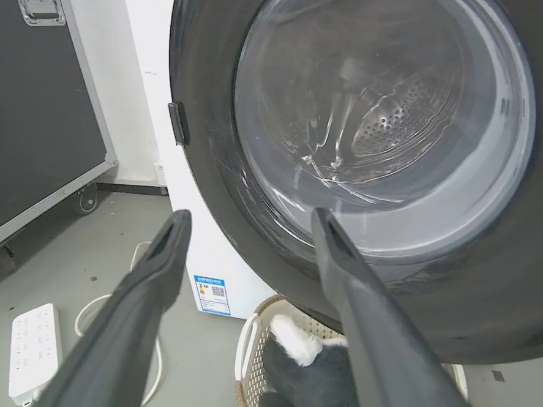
The z-distance from the camera to the point at (264, 355) is 519 millimetres.
The scene depth at the point at (314, 164) is 469 millimetres.
The point at (201, 127) sits 416 millimetres from the camera.
Between the point at (87, 116) and the point at (0, 41), the one that comes first in depth is the point at (0, 41).
Going straight from the point at (314, 164) to the point at (0, 41) covers 894 millimetres.
